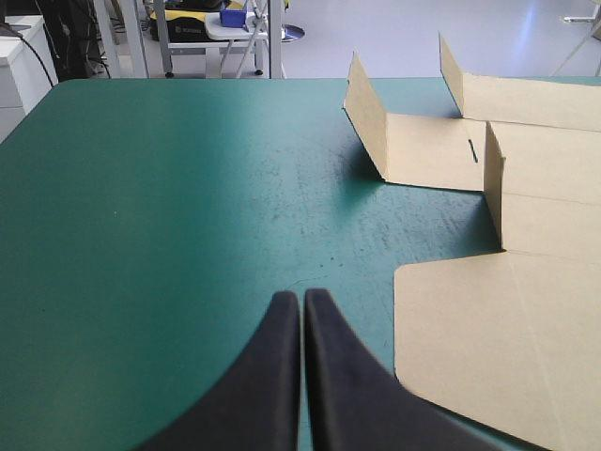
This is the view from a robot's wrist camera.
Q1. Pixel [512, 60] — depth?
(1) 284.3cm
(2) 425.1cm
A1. 1

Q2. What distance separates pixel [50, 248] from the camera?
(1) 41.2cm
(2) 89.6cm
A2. 1

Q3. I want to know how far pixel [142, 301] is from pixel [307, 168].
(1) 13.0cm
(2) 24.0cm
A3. 2

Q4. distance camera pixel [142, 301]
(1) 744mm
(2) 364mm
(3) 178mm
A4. 2

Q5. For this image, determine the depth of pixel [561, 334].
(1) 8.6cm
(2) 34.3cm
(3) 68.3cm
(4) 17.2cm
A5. 2

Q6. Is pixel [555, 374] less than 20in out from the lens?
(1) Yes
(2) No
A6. 1

